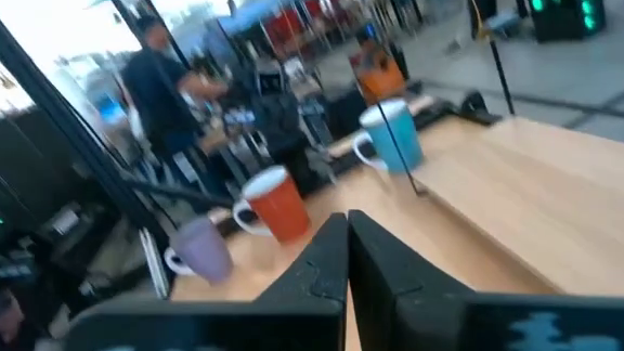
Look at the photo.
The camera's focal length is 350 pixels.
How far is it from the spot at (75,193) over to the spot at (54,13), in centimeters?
about 191.8 centimeters
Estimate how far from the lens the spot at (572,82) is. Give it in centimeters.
about 221.1 centimeters
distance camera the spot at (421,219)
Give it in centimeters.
about 54.2 centimeters
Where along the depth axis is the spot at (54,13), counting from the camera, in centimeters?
about 361.1 centimeters
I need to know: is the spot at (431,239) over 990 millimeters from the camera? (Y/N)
N
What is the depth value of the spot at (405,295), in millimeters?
about 59 millimeters
